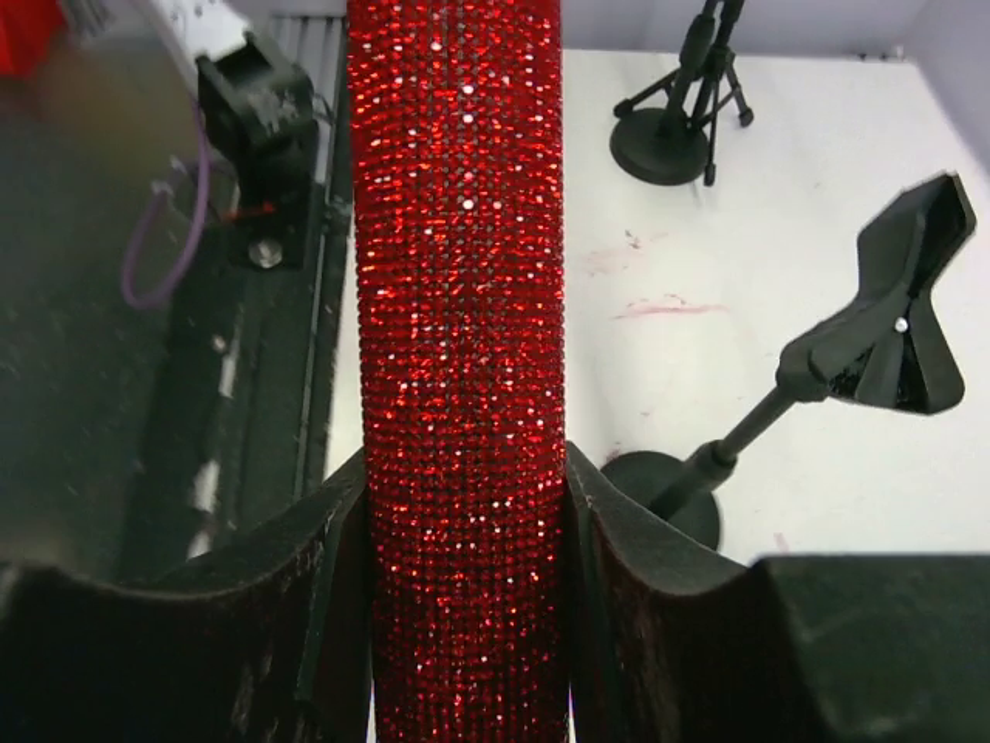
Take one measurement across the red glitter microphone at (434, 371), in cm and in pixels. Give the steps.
Physical span ~ 3.3 cm
Edges: (362, 372), (562, 370)
Span in the image = sqrt((562 - 362)**2 + (372 - 370)**2) = 200 px
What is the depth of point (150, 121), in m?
0.645
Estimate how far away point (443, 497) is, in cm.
9.5
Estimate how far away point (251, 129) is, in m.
0.491
